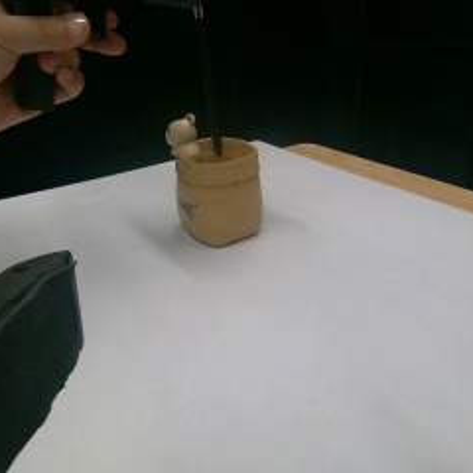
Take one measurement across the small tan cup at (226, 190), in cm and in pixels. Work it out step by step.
Actual size: about 7.4 cm
Edges: (176, 195), (258, 188)
Size in pixels = sqrt((258 - 176)^2 + (195 - 188)^2) = 82 px
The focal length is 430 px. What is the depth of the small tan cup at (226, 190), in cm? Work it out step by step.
Depth = focal length * actual size / size in pixels = 430 * 7.4 / 82 = 38.8 cm
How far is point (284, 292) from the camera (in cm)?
31.6
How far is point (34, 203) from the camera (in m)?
0.484
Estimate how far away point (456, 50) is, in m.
1.194
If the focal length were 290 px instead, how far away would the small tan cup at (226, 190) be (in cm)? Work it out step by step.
Depth = focal length * actual size / size in pixels = 290 * 7.4 / 82 = 26.2 cm
